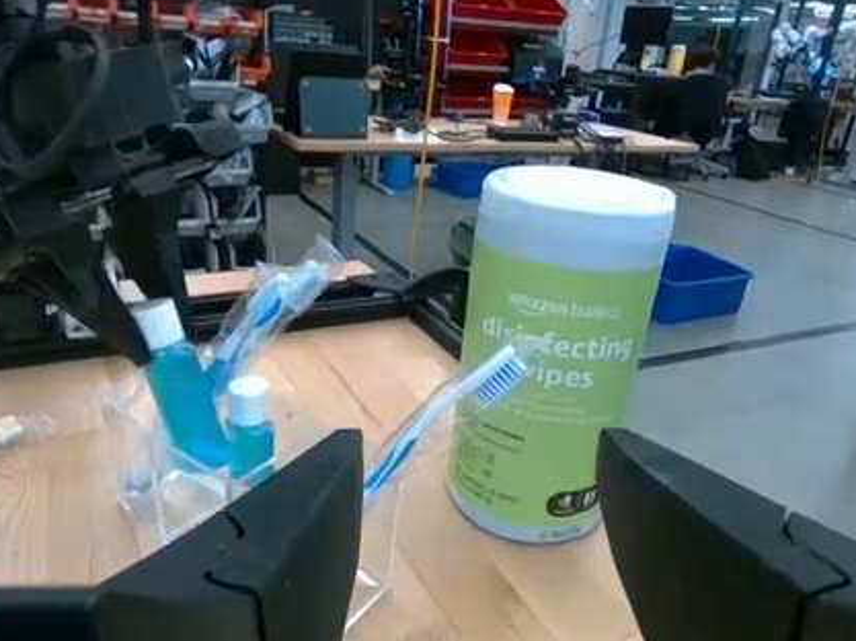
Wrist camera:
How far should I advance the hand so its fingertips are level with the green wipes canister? 23.2 centimetres
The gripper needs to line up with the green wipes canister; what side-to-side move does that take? 6.1 centimetres to the right
